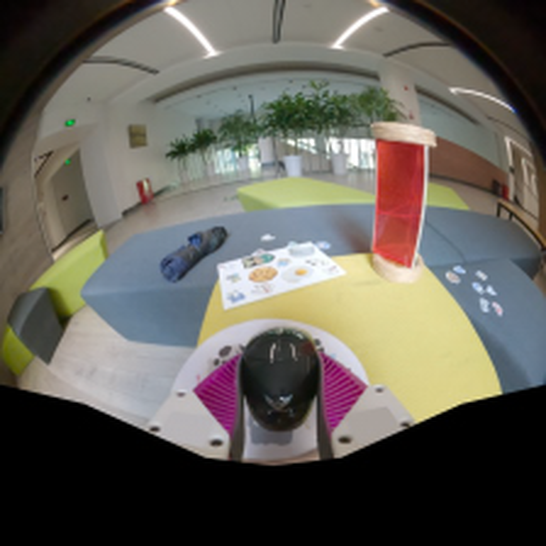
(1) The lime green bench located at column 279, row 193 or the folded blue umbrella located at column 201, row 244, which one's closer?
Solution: The folded blue umbrella.
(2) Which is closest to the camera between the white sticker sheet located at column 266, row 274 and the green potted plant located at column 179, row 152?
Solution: The white sticker sheet.
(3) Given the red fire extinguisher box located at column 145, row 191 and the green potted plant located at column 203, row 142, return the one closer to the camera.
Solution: The red fire extinguisher box.
